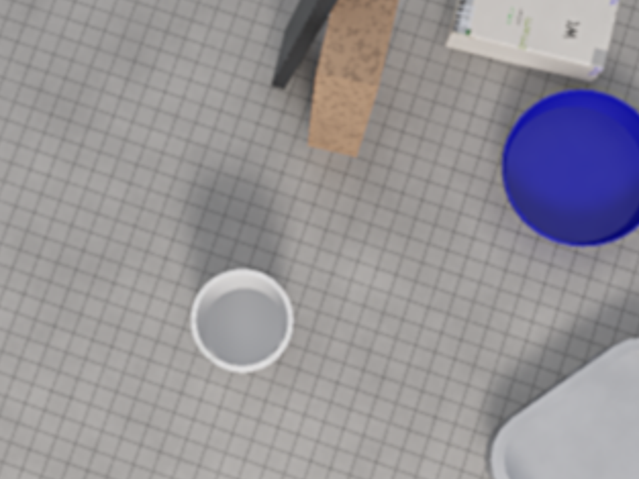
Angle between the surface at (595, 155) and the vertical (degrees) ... 90
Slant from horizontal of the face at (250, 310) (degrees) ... 0
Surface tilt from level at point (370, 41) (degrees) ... 0
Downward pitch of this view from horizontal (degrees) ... 78
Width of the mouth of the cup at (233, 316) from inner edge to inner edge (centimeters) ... 5.8
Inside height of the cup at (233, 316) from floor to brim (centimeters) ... 4.2
